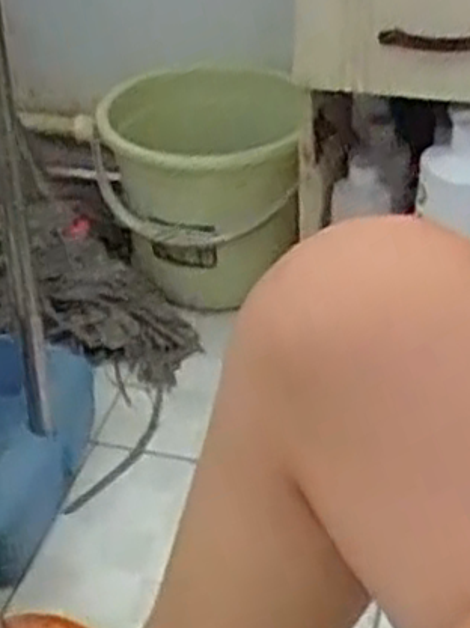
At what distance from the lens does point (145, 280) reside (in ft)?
3.823

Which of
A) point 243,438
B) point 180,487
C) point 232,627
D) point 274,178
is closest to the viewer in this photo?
point 243,438

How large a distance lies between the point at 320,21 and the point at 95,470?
0.457 metres

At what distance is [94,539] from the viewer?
2.999ft

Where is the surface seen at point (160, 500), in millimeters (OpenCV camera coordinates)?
(-67, 167, 943)

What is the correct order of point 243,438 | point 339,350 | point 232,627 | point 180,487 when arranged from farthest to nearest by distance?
point 180,487 → point 232,627 → point 243,438 → point 339,350

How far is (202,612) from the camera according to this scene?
0.568 meters

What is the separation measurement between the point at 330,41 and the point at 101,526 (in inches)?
17.98

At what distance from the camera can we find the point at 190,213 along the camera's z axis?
108.9 cm

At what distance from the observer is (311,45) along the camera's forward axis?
83.9 centimetres

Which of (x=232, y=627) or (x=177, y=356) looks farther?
(x=177, y=356)

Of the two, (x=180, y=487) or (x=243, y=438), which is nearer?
(x=243, y=438)

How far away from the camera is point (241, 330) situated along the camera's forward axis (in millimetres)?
445

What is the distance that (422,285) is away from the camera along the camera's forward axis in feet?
1.383

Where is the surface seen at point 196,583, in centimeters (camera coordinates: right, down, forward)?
(-2.1, 14.6, 57.0)

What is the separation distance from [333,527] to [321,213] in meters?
0.636

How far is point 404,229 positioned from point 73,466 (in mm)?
632

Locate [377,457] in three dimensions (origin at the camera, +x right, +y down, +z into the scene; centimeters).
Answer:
(5.7, 5.8, 42.6)

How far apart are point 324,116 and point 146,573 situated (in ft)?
1.458

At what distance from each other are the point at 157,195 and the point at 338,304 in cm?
67.2

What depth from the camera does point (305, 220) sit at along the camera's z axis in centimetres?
104.7

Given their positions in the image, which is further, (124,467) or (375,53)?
(124,467)

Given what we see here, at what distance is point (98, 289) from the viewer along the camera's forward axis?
1147 mm
